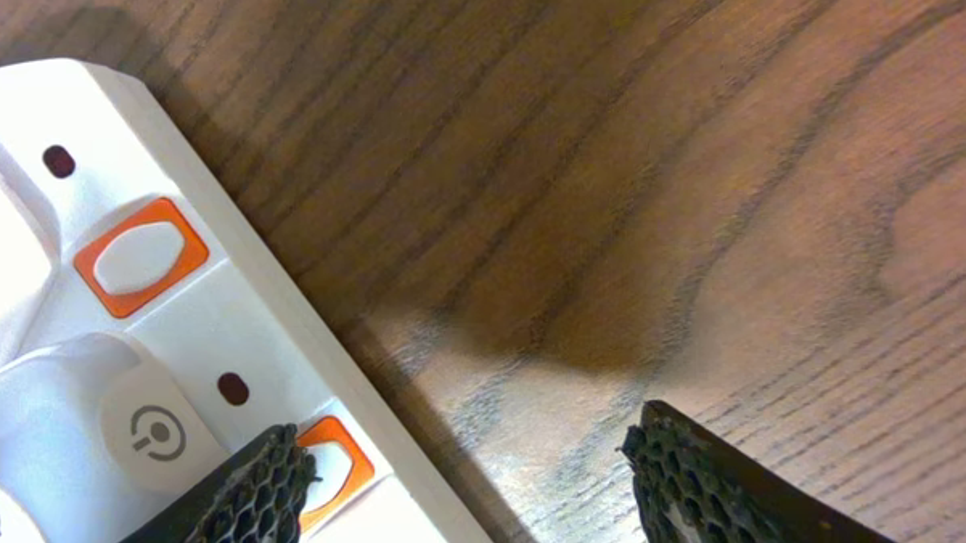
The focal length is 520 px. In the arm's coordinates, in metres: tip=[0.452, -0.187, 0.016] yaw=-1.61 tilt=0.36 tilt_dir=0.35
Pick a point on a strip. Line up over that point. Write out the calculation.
Strip: at (82, 384)
Going straight down, the gripper lands at: (463, 409)
Error right in the image ≈ -0.053 m
Error up in the image ≈ 0.019 m
Image right, in the arm's axes = (cos(yaw), sin(yaw)) = (cos(-1.61), sin(-1.61)) = (-0.039, -0.999)
Image up, in the arm's axes = (-sin(yaw), cos(yaw)) = (0.999, -0.039)
Move = error right · image right + error up · image up = -0.053 · (-0.039, -0.999) + 0.019 · (0.999, -0.039) = (0.021, 0.052) m
Goal = tip + move = (0.452, -0.187) + (0.021, 0.052) = (0.473, -0.135) m
Length of the move = √(0.021² + 0.052²) = 0.056 m
Lined up before moving (within 0.02 m)? 0.056 ≥ 0.02, so no
